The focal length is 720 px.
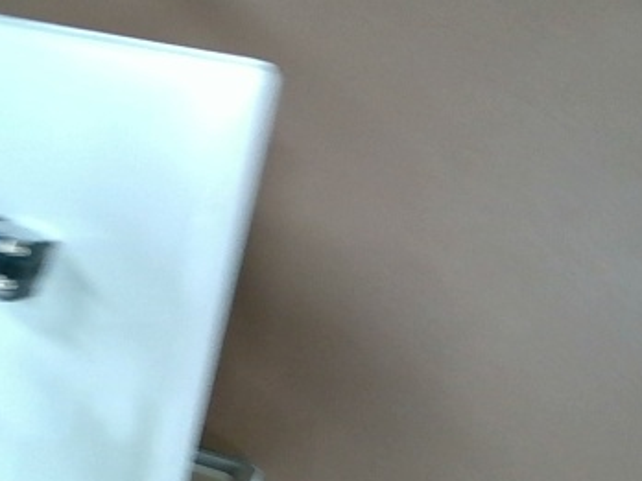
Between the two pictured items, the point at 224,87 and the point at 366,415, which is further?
the point at 366,415

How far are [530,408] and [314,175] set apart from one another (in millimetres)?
195

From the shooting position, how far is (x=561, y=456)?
43.8 centimetres

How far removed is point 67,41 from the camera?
33.9cm

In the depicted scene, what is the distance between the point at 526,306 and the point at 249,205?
0.600ft

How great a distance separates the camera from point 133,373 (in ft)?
1.083

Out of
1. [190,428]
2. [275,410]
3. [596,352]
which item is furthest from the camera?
[275,410]

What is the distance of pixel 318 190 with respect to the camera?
1.497 feet

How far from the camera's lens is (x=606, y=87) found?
1.415 feet

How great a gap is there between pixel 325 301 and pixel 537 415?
14.6 cm

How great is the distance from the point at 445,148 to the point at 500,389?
0.152 meters

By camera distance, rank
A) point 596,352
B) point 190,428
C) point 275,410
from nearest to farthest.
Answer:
point 190,428, point 596,352, point 275,410

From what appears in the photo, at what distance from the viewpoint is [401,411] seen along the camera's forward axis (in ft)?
1.481

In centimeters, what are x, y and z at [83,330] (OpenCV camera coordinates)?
(-11.4, 4.3, 33.4)

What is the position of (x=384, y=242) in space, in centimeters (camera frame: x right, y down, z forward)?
(3.9, 0.1, 45.1)

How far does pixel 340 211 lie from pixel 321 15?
12.4cm

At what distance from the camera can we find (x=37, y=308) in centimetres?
33.7

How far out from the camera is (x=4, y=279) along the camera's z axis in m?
0.304

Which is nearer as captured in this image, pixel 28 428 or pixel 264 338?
pixel 28 428

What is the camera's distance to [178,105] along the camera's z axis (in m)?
0.331

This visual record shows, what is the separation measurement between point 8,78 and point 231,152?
0.394 feet

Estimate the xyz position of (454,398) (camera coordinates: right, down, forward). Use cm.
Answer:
(8.2, 9.9, 44.6)
